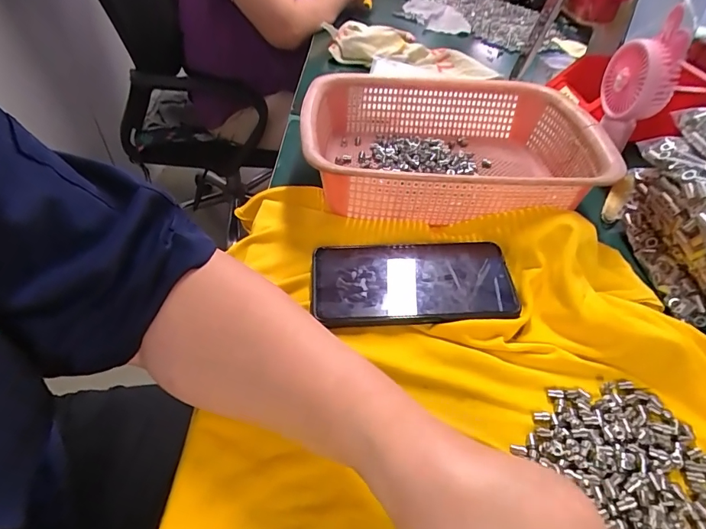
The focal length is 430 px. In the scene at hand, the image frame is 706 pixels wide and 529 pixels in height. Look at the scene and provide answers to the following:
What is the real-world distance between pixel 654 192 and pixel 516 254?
141mm

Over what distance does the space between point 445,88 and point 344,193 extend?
238 millimetres

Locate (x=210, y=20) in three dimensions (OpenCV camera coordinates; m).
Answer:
(-0.302, -0.517, 0.904)

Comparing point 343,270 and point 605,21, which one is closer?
point 343,270

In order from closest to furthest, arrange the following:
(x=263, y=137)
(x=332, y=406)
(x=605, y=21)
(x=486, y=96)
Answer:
1. (x=332, y=406)
2. (x=486, y=96)
3. (x=605, y=21)
4. (x=263, y=137)

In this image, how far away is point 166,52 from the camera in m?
1.138

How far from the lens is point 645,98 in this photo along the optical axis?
427 millimetres

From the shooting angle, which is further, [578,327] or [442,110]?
[442,110]

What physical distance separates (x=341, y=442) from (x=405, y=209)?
0.243 meters

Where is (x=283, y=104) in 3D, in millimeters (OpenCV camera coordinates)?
(-162, -370, 986)

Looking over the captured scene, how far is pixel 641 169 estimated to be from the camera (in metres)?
0.407

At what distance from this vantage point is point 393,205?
388mm

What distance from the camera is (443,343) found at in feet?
1.061

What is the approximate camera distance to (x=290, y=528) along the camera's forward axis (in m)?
0.231

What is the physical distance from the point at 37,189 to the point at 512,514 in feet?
0.797

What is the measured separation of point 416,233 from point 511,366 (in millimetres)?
148

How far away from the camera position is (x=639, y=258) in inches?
15.91

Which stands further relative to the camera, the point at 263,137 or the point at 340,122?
the point at 263,137

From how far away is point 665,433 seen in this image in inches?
10.91

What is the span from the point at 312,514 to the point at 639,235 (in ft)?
1.246

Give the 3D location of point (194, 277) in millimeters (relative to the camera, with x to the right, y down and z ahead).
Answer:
(-93, 8, 250)

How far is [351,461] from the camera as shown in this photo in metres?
0.193

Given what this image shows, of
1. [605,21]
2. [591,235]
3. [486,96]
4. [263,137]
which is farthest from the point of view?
[263,137]
